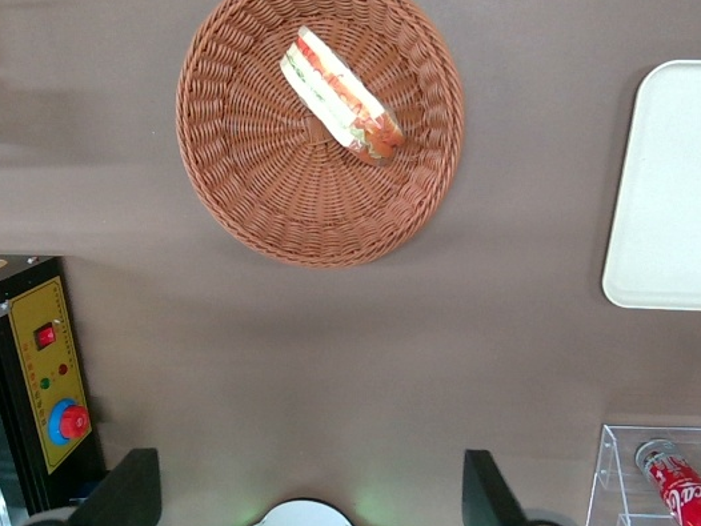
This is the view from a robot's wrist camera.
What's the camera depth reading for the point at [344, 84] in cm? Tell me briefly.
About 47.3 cm.
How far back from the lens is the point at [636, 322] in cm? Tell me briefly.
Maybe 60.9 cm.
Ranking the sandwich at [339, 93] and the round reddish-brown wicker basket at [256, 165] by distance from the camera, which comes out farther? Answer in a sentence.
The round reddish-brown wicker basket lies farther out.
